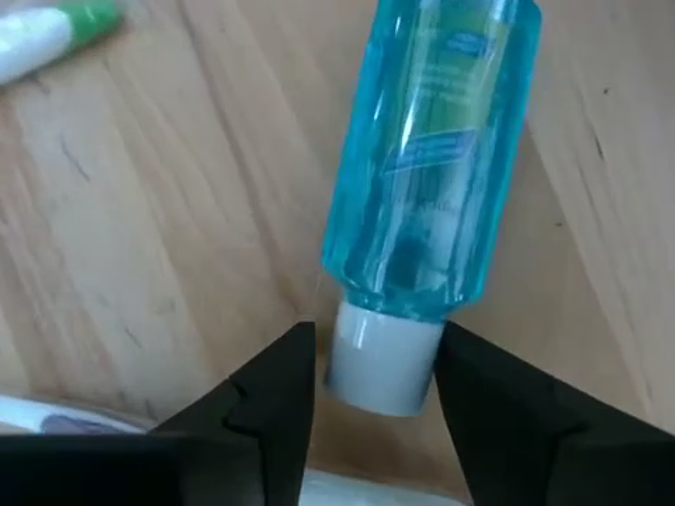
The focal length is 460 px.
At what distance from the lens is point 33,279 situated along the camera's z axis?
0.112 metres

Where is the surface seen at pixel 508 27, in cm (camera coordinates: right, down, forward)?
(3.1, -4.2, 8.4)

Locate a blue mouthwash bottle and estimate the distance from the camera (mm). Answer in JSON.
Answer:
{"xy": [423, 155], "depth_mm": 84}

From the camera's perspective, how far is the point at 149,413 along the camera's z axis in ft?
0.362

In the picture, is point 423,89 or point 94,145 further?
point 94,145

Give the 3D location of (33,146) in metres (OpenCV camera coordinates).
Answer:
(-0.076, -0.027, 0.112)

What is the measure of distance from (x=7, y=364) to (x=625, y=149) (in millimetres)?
159

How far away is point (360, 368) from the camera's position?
0.292ft

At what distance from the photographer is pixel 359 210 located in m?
0.087

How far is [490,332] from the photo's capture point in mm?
107

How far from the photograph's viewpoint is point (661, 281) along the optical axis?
0.345 ft

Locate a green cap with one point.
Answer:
(93,17)

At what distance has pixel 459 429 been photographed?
8.9cm

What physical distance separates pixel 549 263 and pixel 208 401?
81 millimetres

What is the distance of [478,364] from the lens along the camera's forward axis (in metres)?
0.081

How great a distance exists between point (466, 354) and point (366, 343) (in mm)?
19

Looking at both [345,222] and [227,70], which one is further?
[227,70]

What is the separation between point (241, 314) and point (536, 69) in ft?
0.297
